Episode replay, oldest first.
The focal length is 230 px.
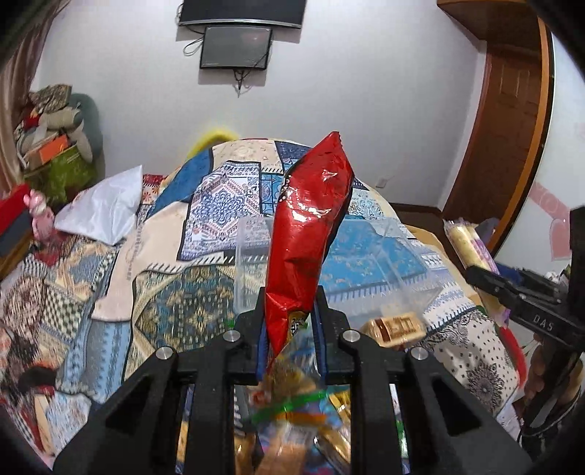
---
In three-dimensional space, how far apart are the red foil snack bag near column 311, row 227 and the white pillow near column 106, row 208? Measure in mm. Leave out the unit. 884
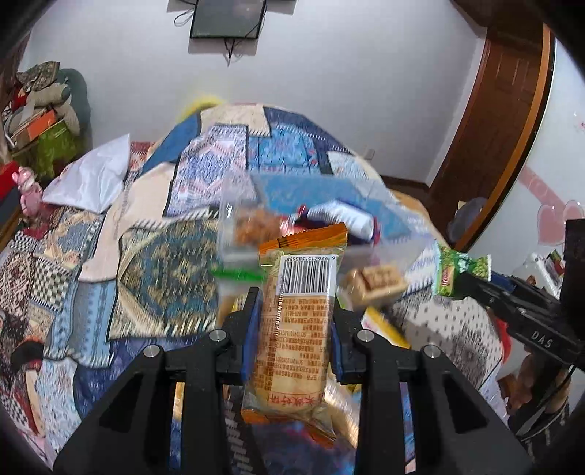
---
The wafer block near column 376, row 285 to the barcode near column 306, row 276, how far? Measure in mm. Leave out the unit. 158
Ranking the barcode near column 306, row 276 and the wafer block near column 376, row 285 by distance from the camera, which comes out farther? wafer block
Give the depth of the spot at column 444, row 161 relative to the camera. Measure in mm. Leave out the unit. 1770
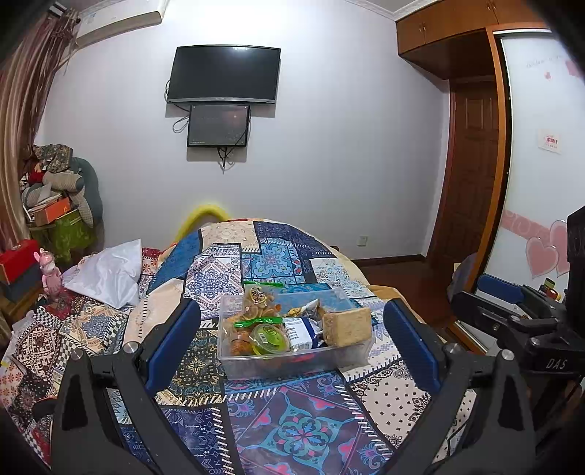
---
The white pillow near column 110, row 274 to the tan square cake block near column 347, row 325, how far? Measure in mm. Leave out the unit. 946
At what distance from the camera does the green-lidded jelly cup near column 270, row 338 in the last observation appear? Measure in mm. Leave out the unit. 313
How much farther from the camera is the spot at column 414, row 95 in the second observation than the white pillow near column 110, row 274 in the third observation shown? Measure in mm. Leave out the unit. 642
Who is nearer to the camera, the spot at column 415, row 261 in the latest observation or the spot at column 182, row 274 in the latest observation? spot at column 182, row 274 in the latest observation
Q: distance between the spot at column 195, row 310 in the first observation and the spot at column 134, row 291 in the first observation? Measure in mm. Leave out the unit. 117
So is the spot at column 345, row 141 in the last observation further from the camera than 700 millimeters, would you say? Yes
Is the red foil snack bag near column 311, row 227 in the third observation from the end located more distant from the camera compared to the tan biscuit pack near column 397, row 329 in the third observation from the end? No
